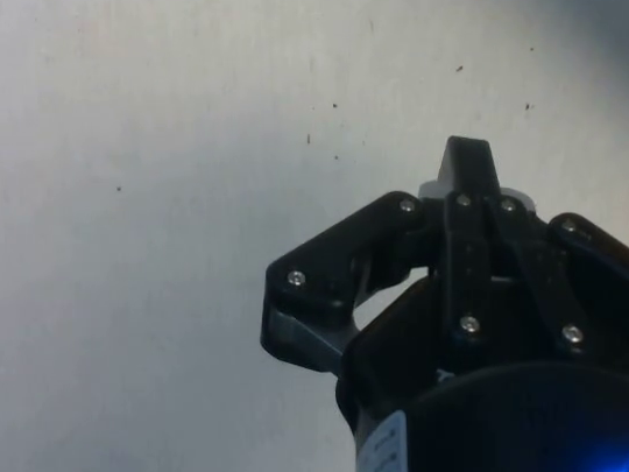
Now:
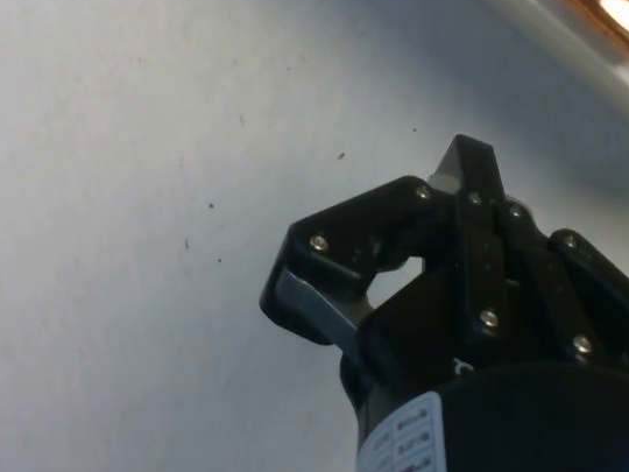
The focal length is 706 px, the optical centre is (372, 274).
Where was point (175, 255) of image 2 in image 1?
[297, 149]
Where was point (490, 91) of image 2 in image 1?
[609, 17]
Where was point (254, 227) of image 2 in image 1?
[371, 130]
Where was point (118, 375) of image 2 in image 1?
[236, 253]
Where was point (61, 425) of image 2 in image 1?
[182, 292]
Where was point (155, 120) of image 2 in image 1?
[293, 20]
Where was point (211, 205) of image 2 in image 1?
[335, 105]
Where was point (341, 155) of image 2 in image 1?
[460, 68]
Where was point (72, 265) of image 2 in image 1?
[206, 149]
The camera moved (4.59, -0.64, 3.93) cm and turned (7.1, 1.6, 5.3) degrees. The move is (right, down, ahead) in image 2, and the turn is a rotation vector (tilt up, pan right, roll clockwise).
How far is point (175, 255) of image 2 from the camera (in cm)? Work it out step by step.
Same point in image 1: (297, 149)
Lens distortion: small
With the camera's turn undone = (297, 149) rotated by (-7.1, -1.6, -5.3) degrees = (271, 246)
Parallax in x = 271 - 175 = 96 px
Pixels from centre = 271 - 372 = -101 px
Depth = (focal length * move right - pixels from centre * move ahead) / parallax = (706 * 4.59 - (-101) * 3.93) / 96 = (3240.54 - (-396.93)) / 96 = 3637.47 / 96 = 37.9 cm
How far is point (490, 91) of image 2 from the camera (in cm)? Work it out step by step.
Same point in image 1: (609, 17)
Lens distortion: small
With the camera's turn undone = (609, 17) rotated by (-7.1, -1.6, -5.3) degrees = (559, 95)
Parallax in x = 559 - 490 = 69 px
Pixels from centre = 559 - 372 = 187 px
Depth = (focal length * move right - pixels from centre * move ahead) / parallax = (706 * 4.59 - 187 * 3.93) / 69 = (3240.54 - 734.91) / 69 = 2505.63 / 69 = 36.3 cm
